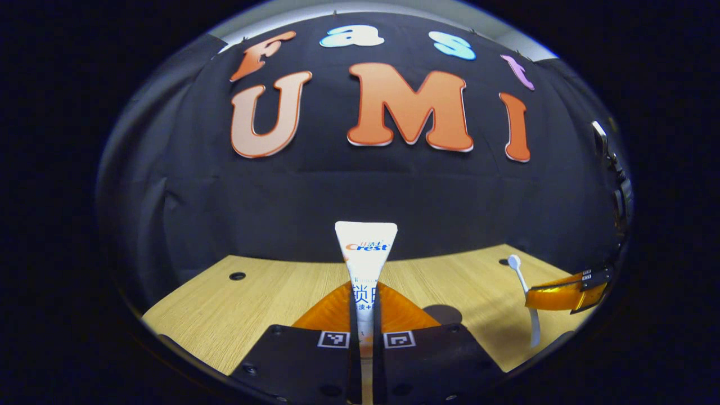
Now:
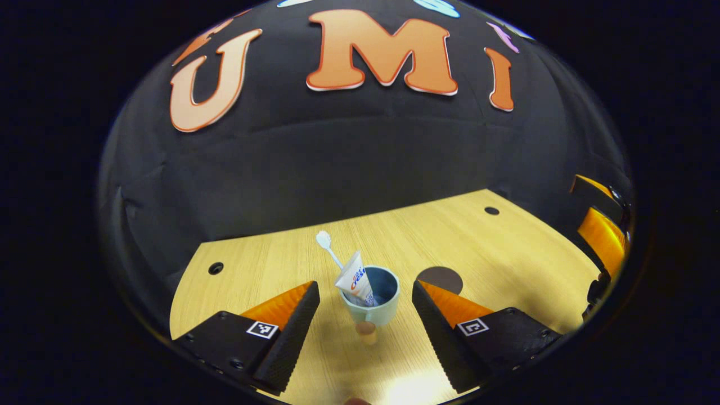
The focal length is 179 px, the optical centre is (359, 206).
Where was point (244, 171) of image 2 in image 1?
[287, 203]
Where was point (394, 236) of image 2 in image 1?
[406, 279]
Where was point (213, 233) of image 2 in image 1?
[243, 249]
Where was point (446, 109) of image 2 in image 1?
[462, 165]
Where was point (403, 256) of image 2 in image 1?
[411, 295]
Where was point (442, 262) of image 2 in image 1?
[447, 302]
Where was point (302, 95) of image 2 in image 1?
[343, 147]
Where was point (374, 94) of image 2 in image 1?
[401, 151]
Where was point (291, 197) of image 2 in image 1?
[321, 233]
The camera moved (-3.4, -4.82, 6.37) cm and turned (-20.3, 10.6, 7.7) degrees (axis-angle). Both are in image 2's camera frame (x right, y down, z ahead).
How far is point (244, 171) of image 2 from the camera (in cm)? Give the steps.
Same point in image 1: (287, 203)
Lens distortion: too large to triangulate
Depth ≈ 38.8 cm
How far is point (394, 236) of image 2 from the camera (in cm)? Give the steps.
Same point in image 1: (406, 279)
Lens distortion: too large to triangulate
Depth ≈ 48.7 cm
